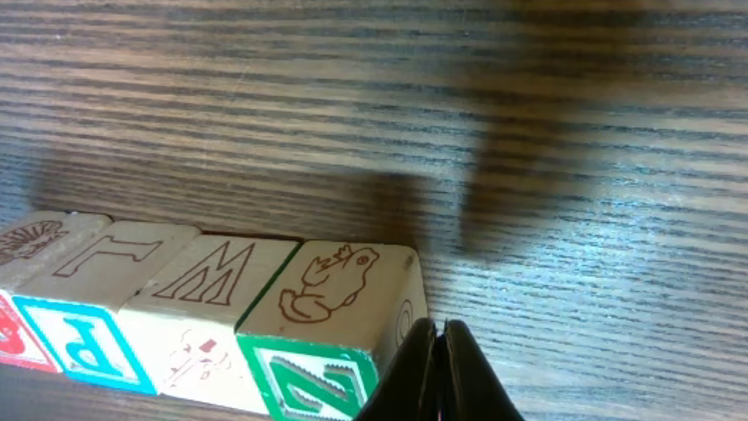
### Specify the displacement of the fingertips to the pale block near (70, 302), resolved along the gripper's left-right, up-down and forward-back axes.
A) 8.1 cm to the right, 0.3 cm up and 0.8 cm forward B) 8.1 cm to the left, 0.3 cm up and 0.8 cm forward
B

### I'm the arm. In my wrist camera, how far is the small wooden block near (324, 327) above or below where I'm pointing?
0.6 cm up

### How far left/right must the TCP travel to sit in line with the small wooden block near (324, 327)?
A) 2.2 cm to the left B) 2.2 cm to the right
A

